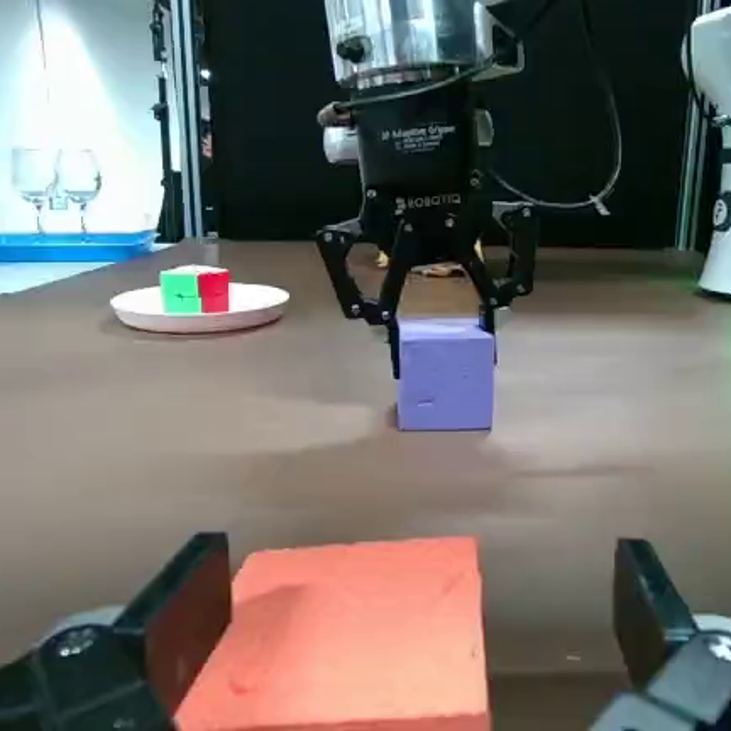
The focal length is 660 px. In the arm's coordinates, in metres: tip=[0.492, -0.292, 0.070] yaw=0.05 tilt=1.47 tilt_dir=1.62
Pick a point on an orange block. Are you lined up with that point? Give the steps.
Orange block: pixel (351, 640)
Spot straight below the gripper: (426, 577)
Offset right in the picture ≈ -0.014 m
Offset up in the picture ≈ -0.021 m
Picture right, in the arm's axes = (cos(yaw), sin(yaw)) = (cos(0.05), sin(0.05)) = (0.999, 0.050)
Picture up, in the arm's axes = (-sin(yaw), cos(yaw)) = (-0.050, 0.999)
Move = offset right × picture right + offset up × picture up = -0.014 × (0.999, 0.050) + (-0.021) × (-0.050, 0.999) = (-0.013, -0.022) m
Target = tip + move = (0.492, -0.292) + (-0.013, -0.022) = (0.479, -0.314) m
Distance to move = √((-0.013)² + (-0.022)²) = 0.026 m
Lined up (within 0.02 m)? 0.026 ≥ 0.02, so no
